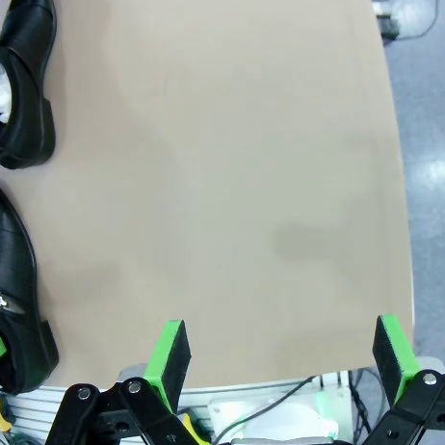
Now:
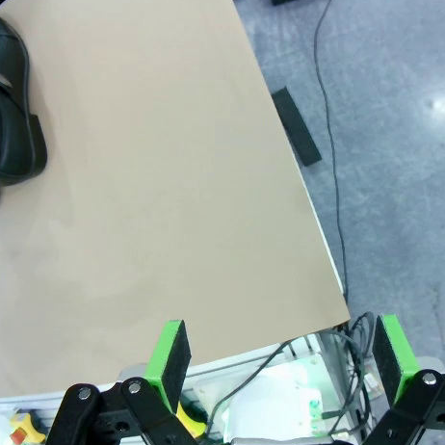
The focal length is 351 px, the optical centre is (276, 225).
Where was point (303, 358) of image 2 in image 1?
[330, 391]
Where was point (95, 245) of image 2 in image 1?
[170, 237]
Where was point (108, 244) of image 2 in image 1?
[187, 240]
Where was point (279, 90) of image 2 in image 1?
hidden
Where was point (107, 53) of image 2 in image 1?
[240, 38]
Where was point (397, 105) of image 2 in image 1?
[420, 163]
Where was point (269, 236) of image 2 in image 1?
[364, 266]
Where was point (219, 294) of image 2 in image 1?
[297, 315]
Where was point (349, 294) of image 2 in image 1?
hidden
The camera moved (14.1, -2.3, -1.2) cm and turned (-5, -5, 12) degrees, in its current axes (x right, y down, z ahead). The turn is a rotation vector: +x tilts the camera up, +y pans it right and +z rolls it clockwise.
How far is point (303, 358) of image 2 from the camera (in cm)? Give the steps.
Match in image 1: (330, 391)
Lens distortion: too large to triangulate
Estimated depth: about 55.4 cm
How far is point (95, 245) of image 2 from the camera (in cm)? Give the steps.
Match in image 1: (170, 237)
Lens distortion: too large to triangulate
Estimated depth: about 39.1 cm
